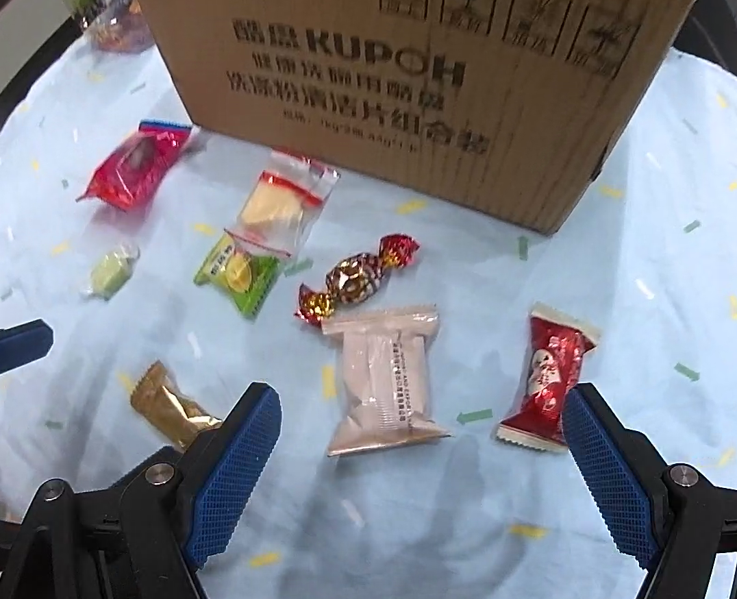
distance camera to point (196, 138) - 0.247m
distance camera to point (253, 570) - 0.163m
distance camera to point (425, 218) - 0.216m
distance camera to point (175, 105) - 0.261m
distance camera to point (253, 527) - 0.171m
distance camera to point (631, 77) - 0.100m
